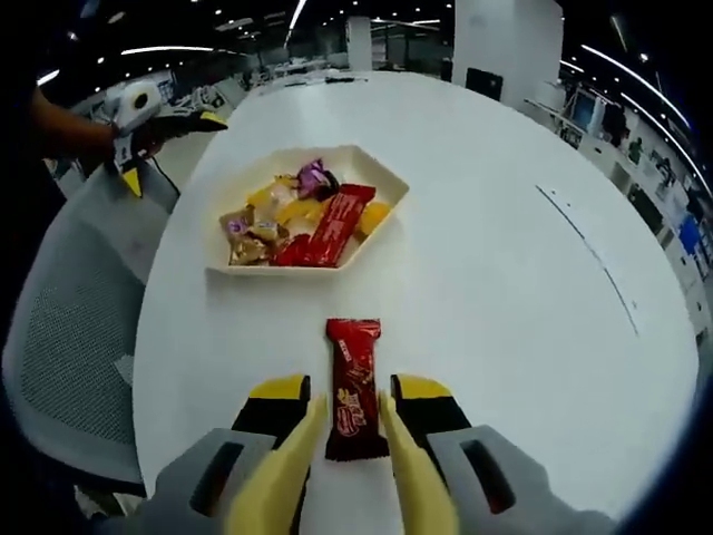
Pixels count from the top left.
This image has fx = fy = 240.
farther of pixel [381, 366] and pixel [410, 281] = Pixel [410, 281].
pixel [462, 329] depth from viewpoint = 16.2 cm.
distance from camera to pixel [352, 231] = 20.7 cm.
pixel [182, 406] observed depth = 12.9 cm.
estimated depth of pixel [539, 379] = 12.8 cm.
